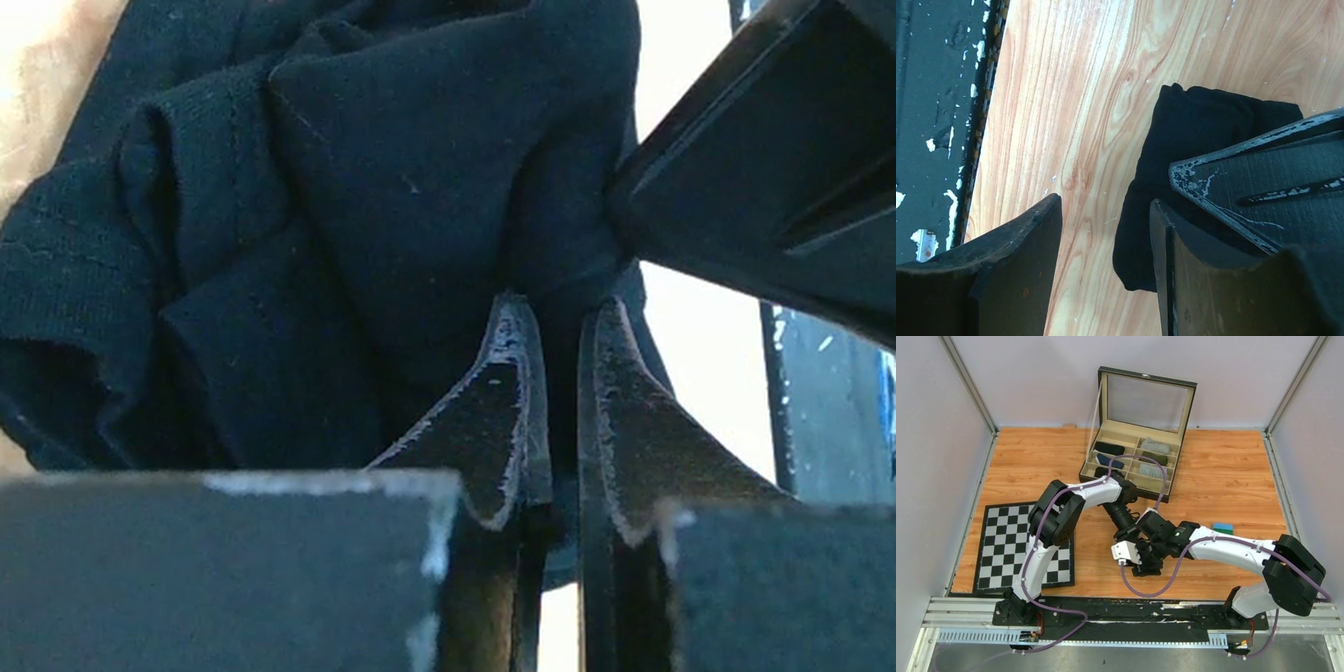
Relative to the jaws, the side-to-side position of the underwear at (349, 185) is 3 centimetres to the left.
